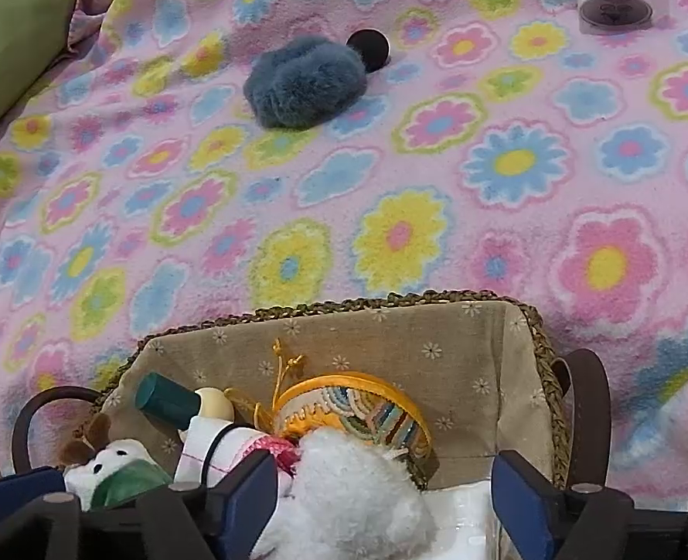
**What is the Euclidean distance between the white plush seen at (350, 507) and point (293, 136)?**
~313mm

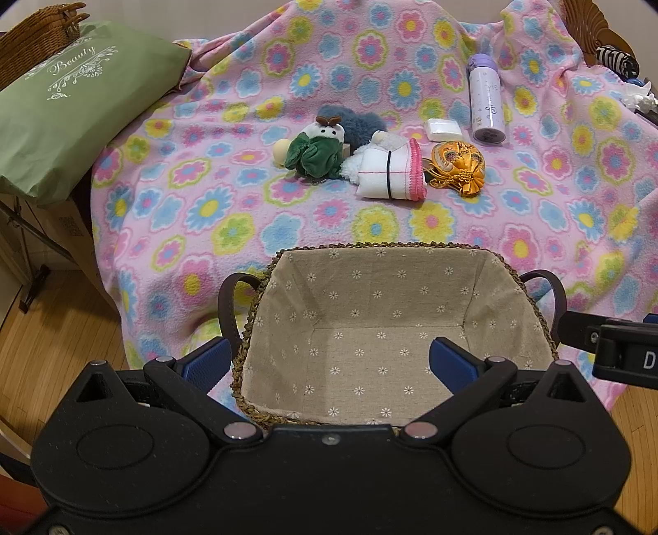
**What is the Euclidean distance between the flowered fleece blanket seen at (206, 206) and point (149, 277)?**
~119mm

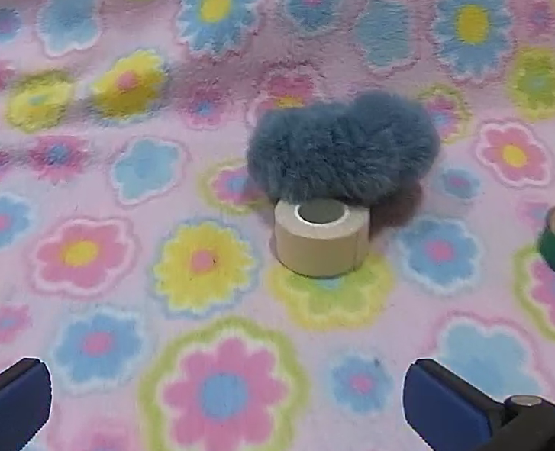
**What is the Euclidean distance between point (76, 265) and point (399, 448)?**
~190mm

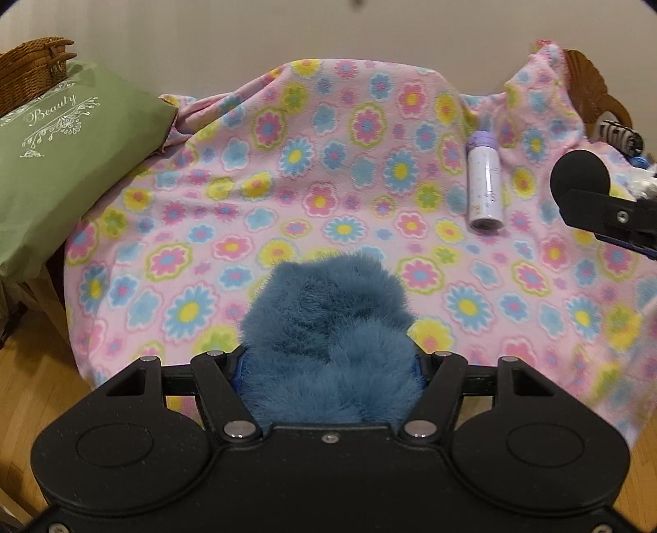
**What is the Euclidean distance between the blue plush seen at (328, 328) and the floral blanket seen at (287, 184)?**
~433mm

